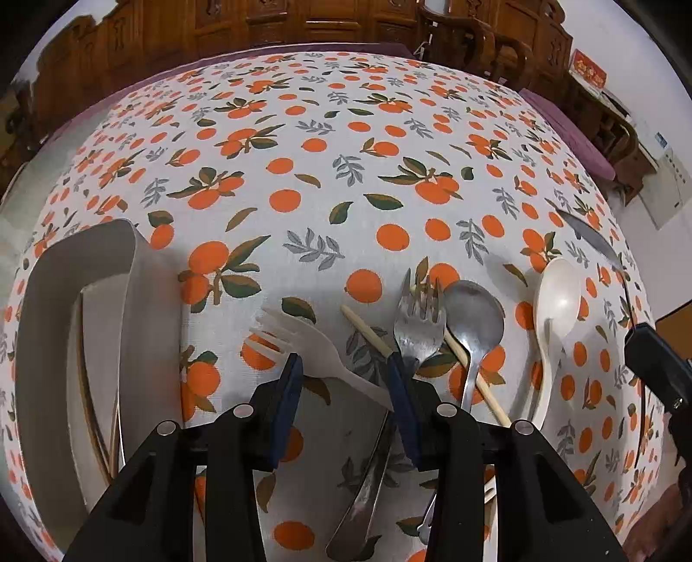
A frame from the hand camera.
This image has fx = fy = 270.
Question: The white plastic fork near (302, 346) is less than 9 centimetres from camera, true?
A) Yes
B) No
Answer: B)

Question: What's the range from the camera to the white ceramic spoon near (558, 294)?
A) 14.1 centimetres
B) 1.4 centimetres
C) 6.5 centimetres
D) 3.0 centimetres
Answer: A)

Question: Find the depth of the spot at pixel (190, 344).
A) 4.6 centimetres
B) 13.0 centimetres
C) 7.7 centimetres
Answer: B)

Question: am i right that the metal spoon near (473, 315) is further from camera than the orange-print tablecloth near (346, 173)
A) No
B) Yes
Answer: A)

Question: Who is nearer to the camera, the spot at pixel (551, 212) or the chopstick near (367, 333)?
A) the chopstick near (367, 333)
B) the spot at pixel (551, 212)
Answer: A)

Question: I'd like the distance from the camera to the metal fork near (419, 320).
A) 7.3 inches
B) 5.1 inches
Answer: B)

